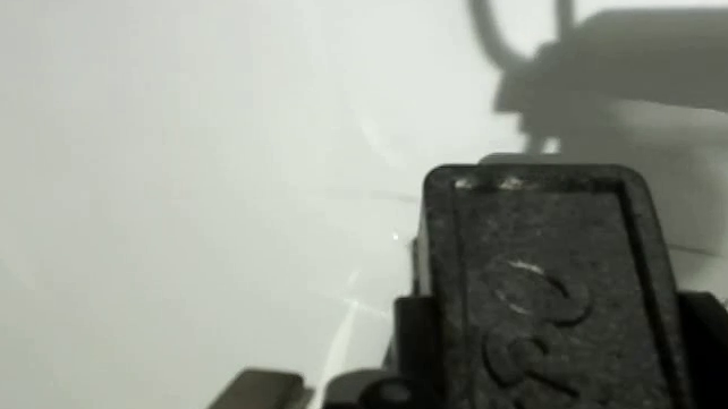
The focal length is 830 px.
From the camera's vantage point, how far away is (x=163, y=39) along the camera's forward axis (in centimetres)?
35.3

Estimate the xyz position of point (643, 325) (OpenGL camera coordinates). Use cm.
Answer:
(5.1, -2.2, -14.8)

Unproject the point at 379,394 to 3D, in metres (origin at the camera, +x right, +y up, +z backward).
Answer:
(0.002, -0.028, -0.121)

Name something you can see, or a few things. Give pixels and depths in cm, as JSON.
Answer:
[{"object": "eraser", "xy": [565, 342], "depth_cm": 14.5}]

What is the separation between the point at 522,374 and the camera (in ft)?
0.47

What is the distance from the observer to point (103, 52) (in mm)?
355

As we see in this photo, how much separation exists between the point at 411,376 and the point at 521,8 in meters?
0.23

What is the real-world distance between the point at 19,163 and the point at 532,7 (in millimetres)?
209

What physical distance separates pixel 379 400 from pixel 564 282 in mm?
51

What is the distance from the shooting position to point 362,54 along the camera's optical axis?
336 mm

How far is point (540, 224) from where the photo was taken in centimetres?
16.2

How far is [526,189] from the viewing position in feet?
0.56

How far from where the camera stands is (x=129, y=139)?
1.093ft

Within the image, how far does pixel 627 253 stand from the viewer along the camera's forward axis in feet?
0.52
